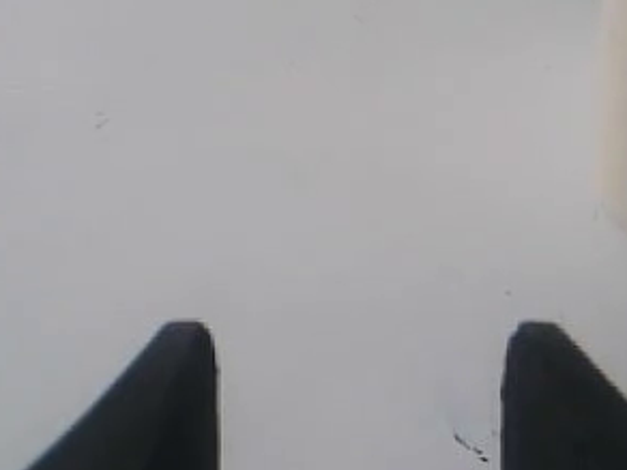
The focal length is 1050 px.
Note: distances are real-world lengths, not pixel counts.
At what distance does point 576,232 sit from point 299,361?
0.14 m

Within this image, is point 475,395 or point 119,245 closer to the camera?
point 475,395

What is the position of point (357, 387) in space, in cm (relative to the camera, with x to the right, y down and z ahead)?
(1.6, 5.5, 39.4)

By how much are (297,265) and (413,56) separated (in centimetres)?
19.9

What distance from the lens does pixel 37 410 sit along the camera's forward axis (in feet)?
1.27

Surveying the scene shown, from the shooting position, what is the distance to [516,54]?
598 millimetres

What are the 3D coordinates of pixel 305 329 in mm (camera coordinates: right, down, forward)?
(-3, 37, 421)

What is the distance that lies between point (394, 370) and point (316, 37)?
11.00 inches

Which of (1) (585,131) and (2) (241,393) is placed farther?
(1) (585,131)

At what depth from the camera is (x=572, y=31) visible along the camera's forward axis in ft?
2.03

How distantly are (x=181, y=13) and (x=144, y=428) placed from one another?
0.58m

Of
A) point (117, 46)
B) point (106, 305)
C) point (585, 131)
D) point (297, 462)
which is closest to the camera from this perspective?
point (297, 462)

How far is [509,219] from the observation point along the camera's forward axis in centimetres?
47.7

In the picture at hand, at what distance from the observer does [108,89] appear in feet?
1.89

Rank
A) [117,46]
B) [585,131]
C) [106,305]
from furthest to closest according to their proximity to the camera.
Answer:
[117,46], [585,131], [106,305]

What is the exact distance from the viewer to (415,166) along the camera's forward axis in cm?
51.4

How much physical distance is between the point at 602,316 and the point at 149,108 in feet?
0.86

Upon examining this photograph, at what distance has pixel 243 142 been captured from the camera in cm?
53.2

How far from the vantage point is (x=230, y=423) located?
1.092ft

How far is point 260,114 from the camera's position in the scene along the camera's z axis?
1.819 ft

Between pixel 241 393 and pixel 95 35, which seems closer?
pixel 241 393

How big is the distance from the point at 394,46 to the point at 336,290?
0.22 metres

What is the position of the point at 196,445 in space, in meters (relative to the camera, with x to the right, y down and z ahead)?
(-0.011, 0.020, 0.108)
